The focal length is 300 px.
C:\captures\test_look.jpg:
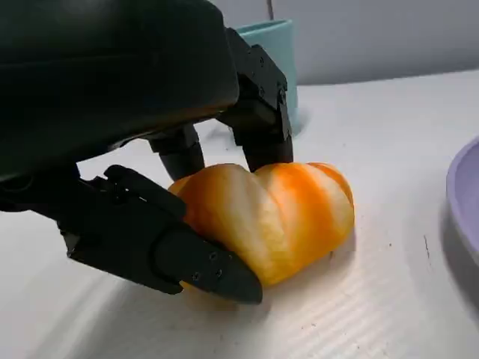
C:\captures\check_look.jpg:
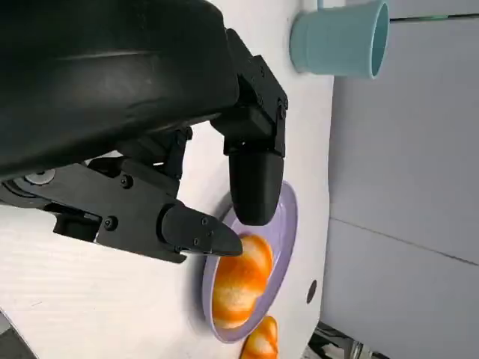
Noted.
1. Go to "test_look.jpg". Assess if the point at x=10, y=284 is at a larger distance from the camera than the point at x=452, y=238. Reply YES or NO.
YES
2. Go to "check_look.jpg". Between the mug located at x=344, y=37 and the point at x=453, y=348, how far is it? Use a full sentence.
In the real scene, the point at x=453, y=348 and the mug located at x=344, y=37 are separated by 62.7 centimeters, point to point.
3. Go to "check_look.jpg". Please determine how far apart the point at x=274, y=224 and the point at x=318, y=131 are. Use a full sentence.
A string stretched from the point at x=274, y=224 to the point at x=318, y=131 would measure 17.0 centimeters.
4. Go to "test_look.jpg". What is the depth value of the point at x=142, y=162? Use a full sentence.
The z-distance from the camera to the point at x=142, y=162 is 26.4 centimeters.
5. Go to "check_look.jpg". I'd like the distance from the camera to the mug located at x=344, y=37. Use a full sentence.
Seen from the camera, the mug located at x=344, y=37 lies at a depth of 28.0 centimeters.
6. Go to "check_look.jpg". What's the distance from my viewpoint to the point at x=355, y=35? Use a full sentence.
The depth of the point at x=355, y=35 is 27.3 centimeters.
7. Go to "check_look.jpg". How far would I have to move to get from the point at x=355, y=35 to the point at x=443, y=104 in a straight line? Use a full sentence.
The vector from the point at x=355, y=35 to the point at x=443, y=104 has a length of 21.8 centimeters.
